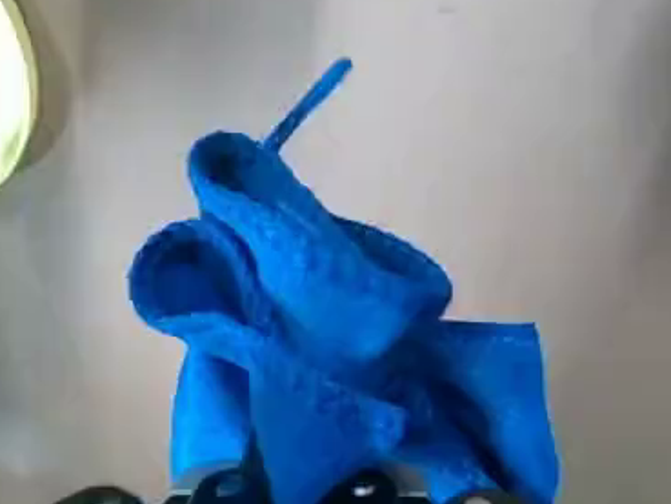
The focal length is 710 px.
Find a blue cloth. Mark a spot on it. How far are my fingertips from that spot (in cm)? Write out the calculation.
Where the fingertips would meet: pixel (314, 426), depth ≈ 15.6 cm
Blue cloth: pixel (304, 312), depth ≈ 12.8 cm
Forward = object depth − fingertip depth = 12.8 − 15.6 = -2.8 cm
Right of the fingertips ≈ 0.0 cm
Down from the fingertips ≈ -3.1 cm
Distance = √(forward² + right² + down²) = √((-2.8)² + 0.0² + (-3.1)²) = 4.2 cm
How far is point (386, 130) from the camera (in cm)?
33.9
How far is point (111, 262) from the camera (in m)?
0.425
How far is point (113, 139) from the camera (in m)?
0.383
